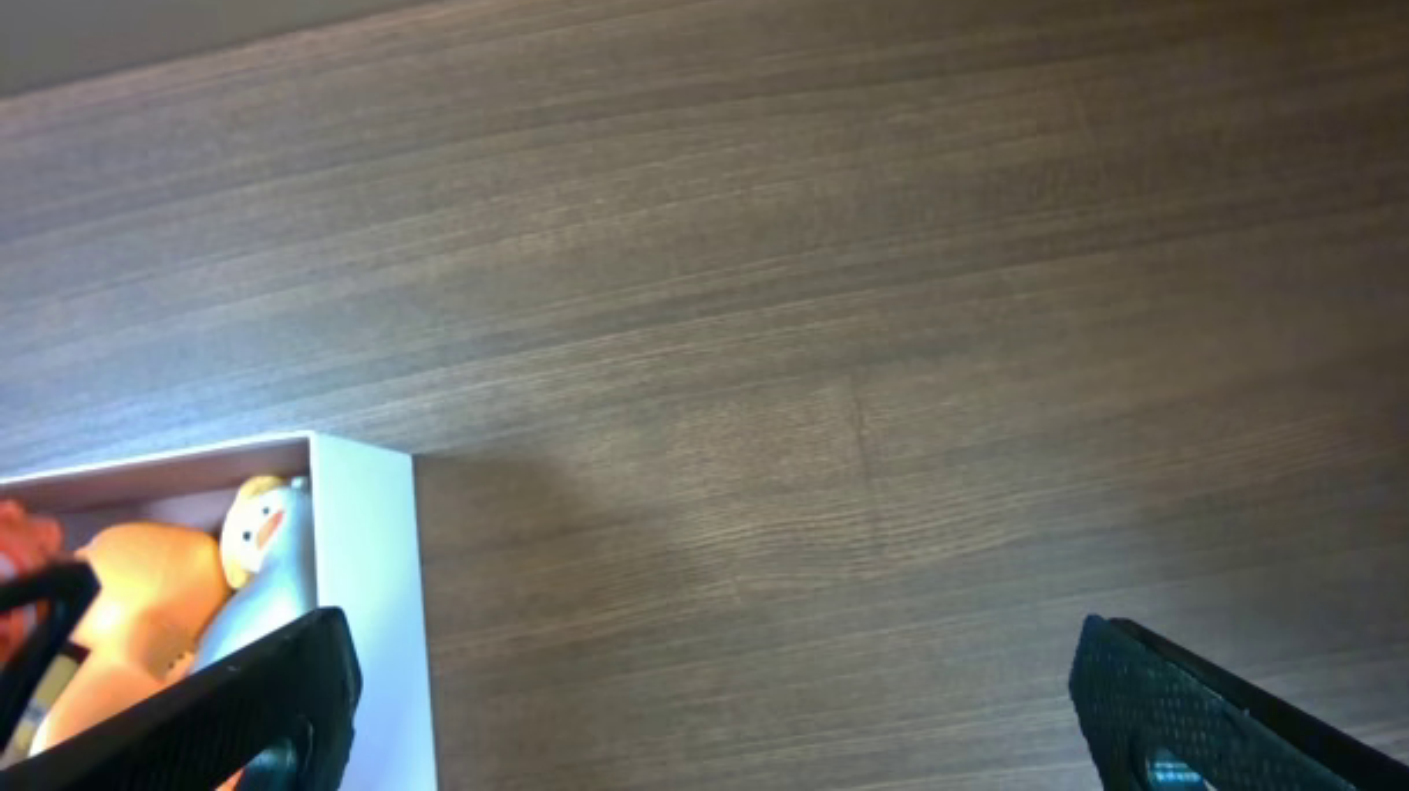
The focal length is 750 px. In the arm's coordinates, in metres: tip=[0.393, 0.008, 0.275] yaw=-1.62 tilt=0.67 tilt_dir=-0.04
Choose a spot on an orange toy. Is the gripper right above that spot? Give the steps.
Orange toy: pixel (156, 560)
Going straight down, the gripper lands at: (740, 580)
Offset right in the picture ≈ -0.266 m
Offset up in the picture ≈ 0.007 m
Picture right, in the arm's axes = (cos(yaw), sin(yaw)) = (cos(-1.62), sin(-1.62)) = (-0.049, -0.999)
Picture up, in the arm's axes = (-sin(yaw), cos(yaw)) = (0.999, -0.049)
Move = offset right · picture right + offset up · picture up = -0.266 · (-0.049, -0.999) + 0.007 · (0.999, -0.049) = (0.020, 0.265) m
Goal = tip + move = (0.393, 0.008) + (0.020, 0.265) = (0.413, 0.273) m
Distance to move = √(0.020² + 0.265²) = 0.266 m
Lined up (within 0.02 m)? 0.266 ≥ 0.02, so no
